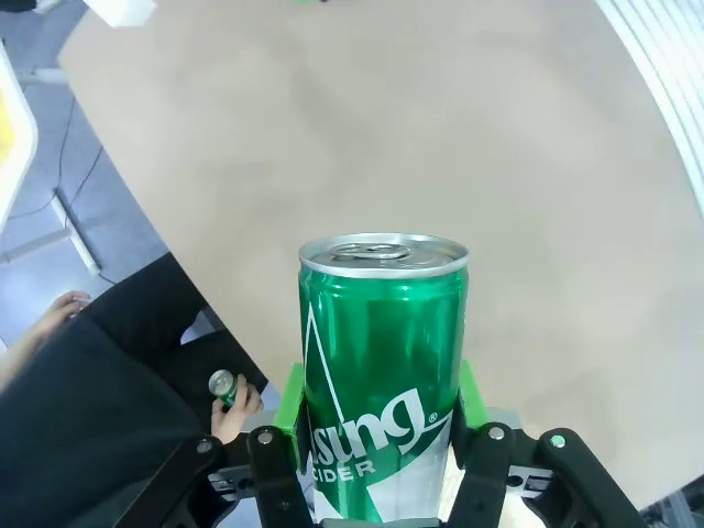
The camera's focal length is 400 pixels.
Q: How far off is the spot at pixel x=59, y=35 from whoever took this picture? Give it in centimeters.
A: Approx. 130.2 centimeters.
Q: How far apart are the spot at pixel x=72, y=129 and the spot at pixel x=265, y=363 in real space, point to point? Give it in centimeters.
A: Approx. 165.7 centimeters.
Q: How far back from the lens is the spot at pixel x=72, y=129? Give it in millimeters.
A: Approx. 1427 millimeters.
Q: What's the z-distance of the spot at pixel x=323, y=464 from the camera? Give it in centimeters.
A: Approx. 12.1 centimeters.
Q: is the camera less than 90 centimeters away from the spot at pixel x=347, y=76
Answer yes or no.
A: Yes.
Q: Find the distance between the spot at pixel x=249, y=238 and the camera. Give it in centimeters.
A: Approx. 46.4 centimeters.
